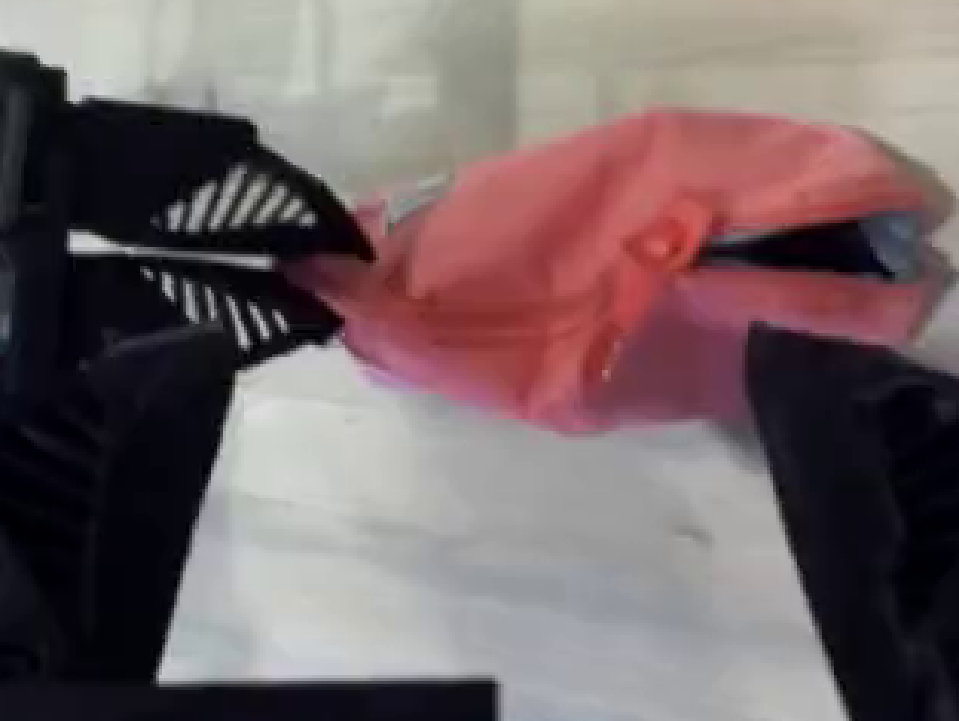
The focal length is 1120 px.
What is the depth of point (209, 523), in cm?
50.4
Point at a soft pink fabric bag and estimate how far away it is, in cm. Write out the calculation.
Pixel: (551, 300)
Edges: (324, 301), (923, 240)
Size in pixels = √((923 − 324)² + (301 − 240)²) = 602 px
True size ≈ 18.6 cm
Distance = focal length × true size ÷ size in pixels = 1120 × 18.6 ÷ 602 = 34.6 cm
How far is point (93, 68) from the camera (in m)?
0.537
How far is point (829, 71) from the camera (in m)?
0.374
